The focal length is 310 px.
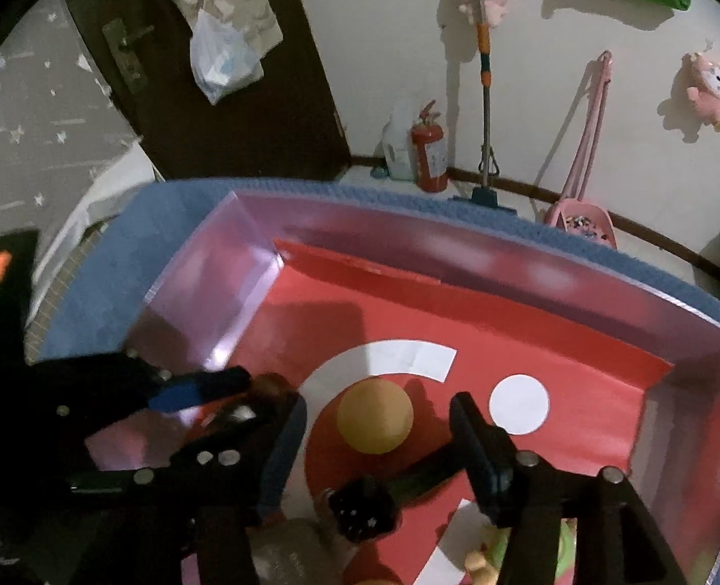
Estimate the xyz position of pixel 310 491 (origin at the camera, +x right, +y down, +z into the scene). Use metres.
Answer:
(-0.028, 0.106, 0.140)

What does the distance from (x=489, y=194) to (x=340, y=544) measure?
1139 mm

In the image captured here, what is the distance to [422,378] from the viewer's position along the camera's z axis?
0.524ft

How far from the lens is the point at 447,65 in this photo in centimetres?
85.0

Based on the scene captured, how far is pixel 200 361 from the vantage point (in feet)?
0.641

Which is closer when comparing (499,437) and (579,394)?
(499,437)

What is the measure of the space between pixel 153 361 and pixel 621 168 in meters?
1.341

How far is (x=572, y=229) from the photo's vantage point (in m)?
0.983

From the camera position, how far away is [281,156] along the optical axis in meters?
1.087

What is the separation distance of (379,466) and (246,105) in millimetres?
1086

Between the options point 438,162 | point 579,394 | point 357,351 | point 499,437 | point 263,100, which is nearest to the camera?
point 499,437

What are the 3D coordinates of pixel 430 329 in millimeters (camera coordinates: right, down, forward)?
(40, 21, 171)

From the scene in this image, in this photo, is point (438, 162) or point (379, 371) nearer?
point (379, 371)

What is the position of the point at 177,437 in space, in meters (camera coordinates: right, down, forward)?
(-0.131, 0.098, 0.173)

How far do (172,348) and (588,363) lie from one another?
0.249 meters

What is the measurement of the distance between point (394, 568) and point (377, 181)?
1.442m

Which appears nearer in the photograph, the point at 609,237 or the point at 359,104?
the point at 609,237

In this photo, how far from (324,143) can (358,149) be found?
0.692ft

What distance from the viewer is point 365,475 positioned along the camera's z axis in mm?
123

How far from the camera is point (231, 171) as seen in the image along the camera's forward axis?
0.905m

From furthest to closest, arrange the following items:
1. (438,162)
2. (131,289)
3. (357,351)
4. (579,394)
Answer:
(438,162)
(131,289)
(357,351)
(579,394)

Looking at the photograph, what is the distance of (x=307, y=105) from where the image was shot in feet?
3.604

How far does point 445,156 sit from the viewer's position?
1150mm
